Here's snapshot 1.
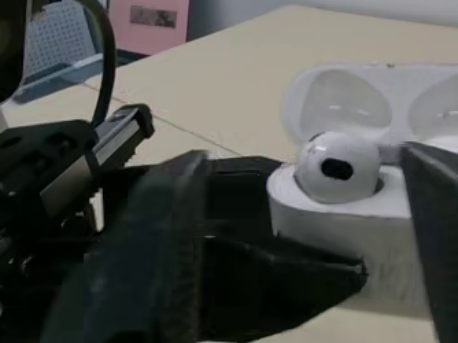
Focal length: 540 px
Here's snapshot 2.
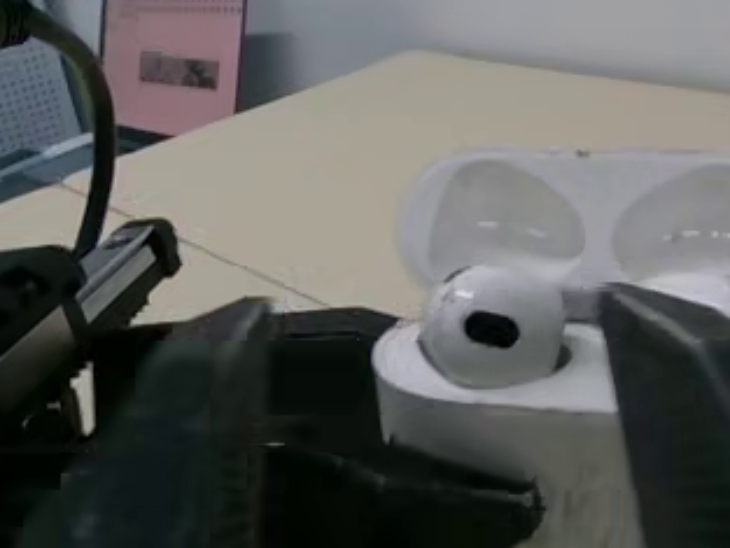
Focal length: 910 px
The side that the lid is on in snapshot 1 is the right.
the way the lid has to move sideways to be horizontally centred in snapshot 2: left.
